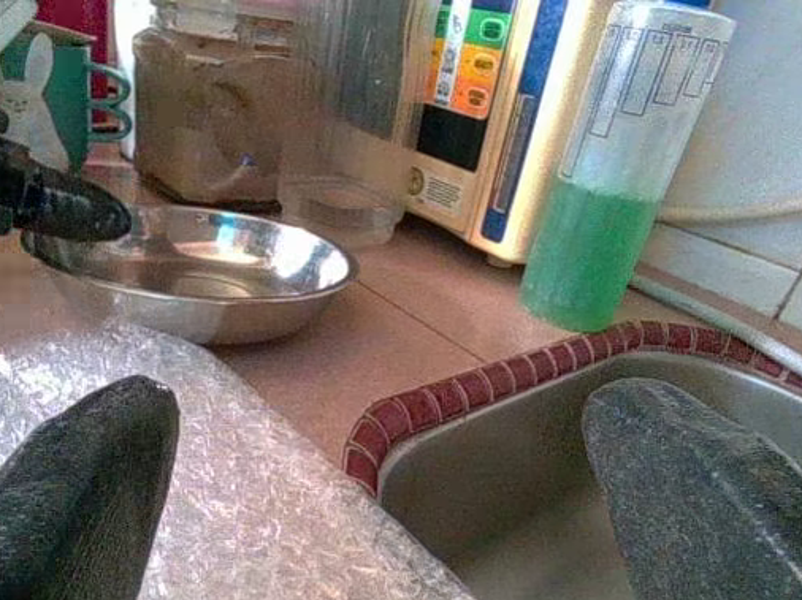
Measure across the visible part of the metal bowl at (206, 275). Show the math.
True size ≈ 14.3 cm
Edge pixels: (23, 239), (328, 300)
Size in the image = √((328 − 23)² + (300 − 239)²) = 311 px
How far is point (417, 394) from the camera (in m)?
0.292
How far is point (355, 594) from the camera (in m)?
0.165
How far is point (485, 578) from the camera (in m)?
0.374
